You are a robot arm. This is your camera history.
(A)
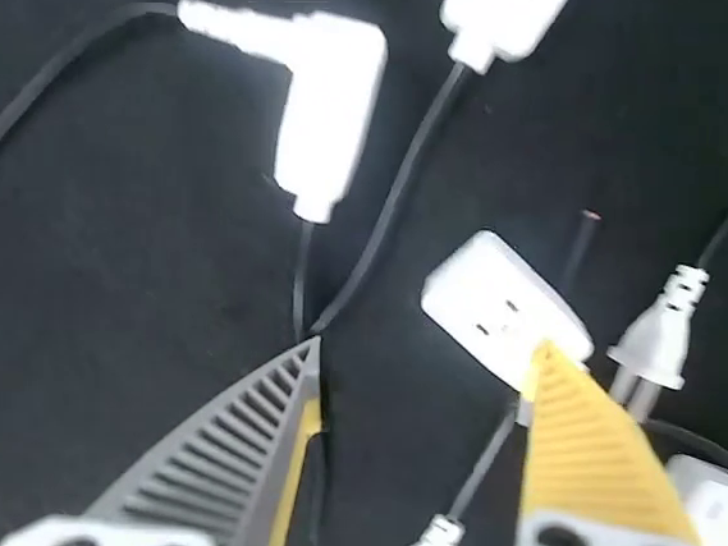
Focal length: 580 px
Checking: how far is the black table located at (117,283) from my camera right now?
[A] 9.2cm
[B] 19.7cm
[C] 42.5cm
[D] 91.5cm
B
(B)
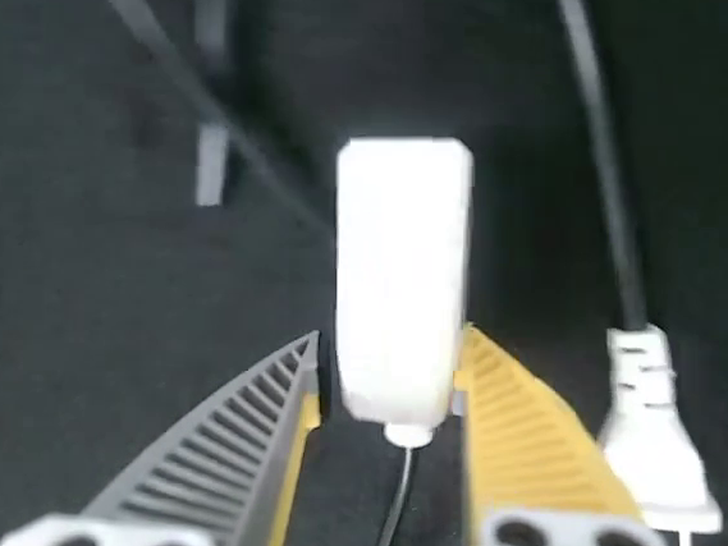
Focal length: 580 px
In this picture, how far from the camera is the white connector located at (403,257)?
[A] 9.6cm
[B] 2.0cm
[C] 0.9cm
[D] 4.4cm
A
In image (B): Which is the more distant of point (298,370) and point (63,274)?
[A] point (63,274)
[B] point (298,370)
A
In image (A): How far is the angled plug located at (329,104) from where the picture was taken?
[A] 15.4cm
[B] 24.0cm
A
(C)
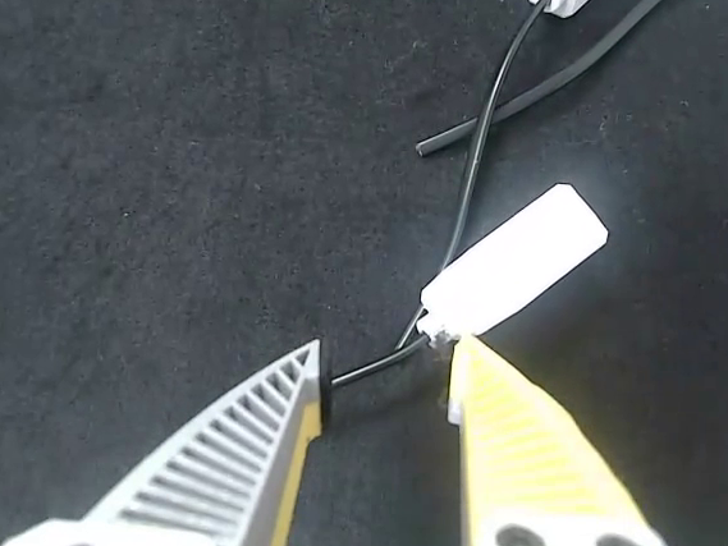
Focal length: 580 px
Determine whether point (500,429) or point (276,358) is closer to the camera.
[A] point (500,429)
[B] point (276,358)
A
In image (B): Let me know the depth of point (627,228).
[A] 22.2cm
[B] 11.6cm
B
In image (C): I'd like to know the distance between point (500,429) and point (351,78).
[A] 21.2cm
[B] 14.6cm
B
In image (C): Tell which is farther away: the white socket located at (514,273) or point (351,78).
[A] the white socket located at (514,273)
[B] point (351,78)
B
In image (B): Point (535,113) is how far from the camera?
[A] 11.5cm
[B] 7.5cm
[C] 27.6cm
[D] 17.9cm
A
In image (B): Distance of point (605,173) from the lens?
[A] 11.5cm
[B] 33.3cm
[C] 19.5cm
A
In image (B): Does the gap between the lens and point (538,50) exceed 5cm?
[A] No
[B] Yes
B
